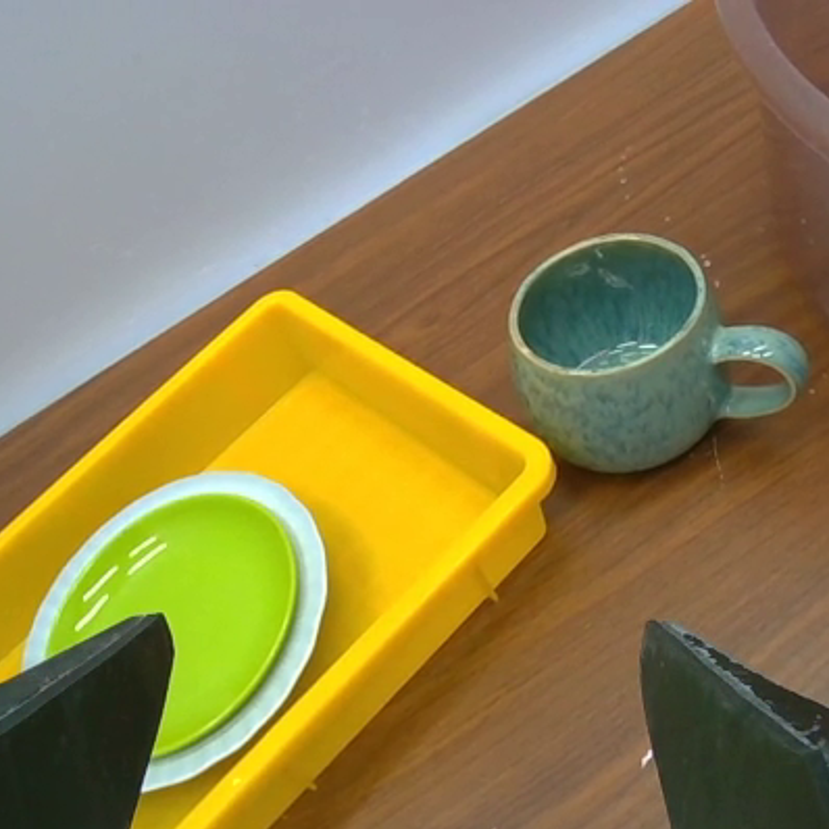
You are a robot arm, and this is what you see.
**is the claw on the right of the grey-green ceramic mug at x=621, y=342? (Y/N)**
N

**Tell me whether the grey-green ceramic mug at x=621, y=342 needs to go down or up in the image to reach the yellow plastic tray at x=421, y=488.**
down

**The grey-green ceramic mug at x=621, y=342: which way does the yellow plastic tray at x=421, y=488 have to move to get there, right or left?**
right

